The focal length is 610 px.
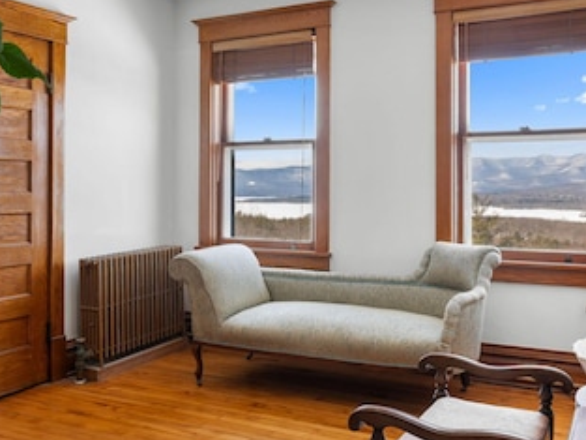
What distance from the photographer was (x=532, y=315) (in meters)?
3.85

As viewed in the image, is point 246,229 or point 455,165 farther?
point 246,229

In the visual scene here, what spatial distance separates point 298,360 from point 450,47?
2.27 metres

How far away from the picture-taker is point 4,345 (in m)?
3.91

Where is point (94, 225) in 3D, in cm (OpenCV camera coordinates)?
(-143, 3, 446)

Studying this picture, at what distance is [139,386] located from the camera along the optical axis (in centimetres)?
401

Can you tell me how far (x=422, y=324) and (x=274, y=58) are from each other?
2.37 metres

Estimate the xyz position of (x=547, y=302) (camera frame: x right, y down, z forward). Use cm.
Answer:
(161, 52, 380)

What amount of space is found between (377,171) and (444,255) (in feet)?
2.69

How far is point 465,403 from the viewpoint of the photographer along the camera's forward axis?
2.17 metres

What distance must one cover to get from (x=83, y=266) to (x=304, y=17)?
2.40 m

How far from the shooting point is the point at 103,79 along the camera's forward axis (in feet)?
14.8

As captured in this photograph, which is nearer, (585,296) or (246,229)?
(585,296)

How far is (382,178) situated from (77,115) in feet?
7.19

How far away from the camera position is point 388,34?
13.8 ft

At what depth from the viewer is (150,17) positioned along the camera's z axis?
4.89 m

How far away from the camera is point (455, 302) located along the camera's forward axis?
3.32 m

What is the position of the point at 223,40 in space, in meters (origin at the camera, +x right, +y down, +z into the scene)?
(-0.56, -1.46, 4.86)

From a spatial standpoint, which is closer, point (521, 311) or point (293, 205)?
point (521, 311)

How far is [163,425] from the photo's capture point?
334 cm

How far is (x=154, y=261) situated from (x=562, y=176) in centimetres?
297
